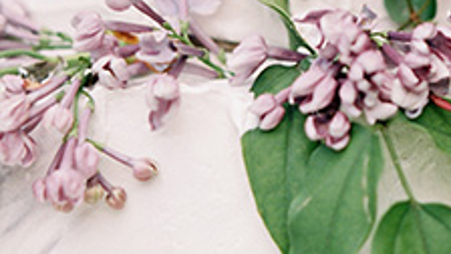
longest extent of the green stem near (397,166):
1.7 cm.
depth of the sprig of leaves near (413,228):
48.3 cm.
the green stem near (397,166) distance from viewpoint:
47.8 cm.
the green stem near (397,166)–the sprig of leaves near (413,228) distance:
1.4 cm.
